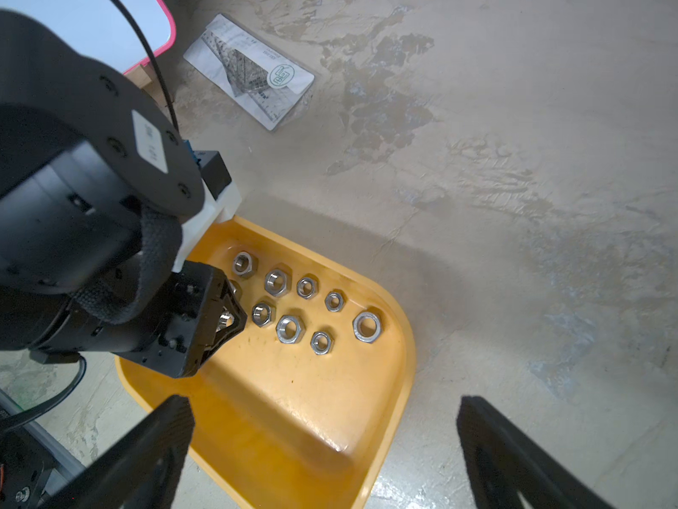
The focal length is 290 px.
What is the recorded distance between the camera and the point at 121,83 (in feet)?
0.300

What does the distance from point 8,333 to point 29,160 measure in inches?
2.99

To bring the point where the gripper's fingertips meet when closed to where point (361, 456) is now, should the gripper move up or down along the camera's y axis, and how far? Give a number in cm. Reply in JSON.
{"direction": "down", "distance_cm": 10.3}

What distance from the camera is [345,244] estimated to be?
28.3cm

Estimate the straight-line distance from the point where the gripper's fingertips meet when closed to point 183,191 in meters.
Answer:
0.090

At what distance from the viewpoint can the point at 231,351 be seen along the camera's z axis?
0.289 metres

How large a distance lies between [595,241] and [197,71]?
0.499m

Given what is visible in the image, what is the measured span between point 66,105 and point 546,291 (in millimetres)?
288

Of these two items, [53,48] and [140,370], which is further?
[140,370]

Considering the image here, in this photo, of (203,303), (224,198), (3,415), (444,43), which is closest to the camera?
(203,303)

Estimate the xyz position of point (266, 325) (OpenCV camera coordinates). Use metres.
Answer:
(-0.073, 0.066, 0.279)

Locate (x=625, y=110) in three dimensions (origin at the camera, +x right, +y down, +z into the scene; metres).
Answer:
(0.232, -0.109, 0.244)

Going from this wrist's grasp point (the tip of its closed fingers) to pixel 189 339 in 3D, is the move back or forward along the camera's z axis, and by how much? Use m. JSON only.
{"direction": "forward", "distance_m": 0.071}

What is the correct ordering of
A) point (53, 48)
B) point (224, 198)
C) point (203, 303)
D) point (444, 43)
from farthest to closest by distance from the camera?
1. point (444, 43)
2. point (224, 198)
3. point (203, 303)
4. point (53, 48)

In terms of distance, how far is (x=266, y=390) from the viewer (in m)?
0.270

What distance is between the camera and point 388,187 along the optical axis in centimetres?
28.4

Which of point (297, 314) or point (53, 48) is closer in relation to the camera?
point (53, 48)

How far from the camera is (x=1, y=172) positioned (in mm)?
72

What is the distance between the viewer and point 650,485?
0.192 metres

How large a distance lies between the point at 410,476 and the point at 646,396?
168 mm

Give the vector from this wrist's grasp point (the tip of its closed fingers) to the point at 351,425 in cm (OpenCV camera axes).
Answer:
(1.4, 8.5, 15.0)

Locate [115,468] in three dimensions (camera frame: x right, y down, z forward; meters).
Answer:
(-0.051, 0.045, 0.062)

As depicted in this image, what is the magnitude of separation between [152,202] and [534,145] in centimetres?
29.2

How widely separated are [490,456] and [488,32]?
0.350 metres

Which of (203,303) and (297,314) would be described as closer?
(203,303)

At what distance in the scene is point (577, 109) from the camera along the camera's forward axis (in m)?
0.254

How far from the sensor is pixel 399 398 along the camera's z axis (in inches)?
7.16
